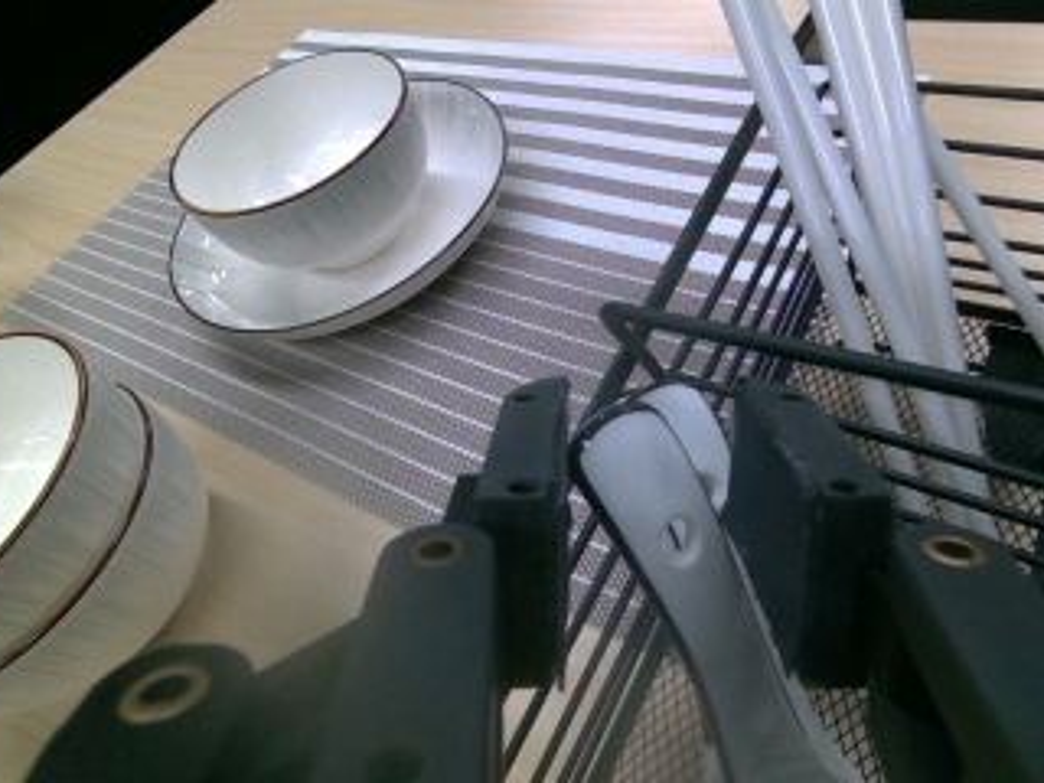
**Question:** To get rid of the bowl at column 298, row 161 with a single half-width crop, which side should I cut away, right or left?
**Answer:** left

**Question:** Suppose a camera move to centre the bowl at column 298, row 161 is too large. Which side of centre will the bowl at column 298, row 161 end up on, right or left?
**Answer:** right

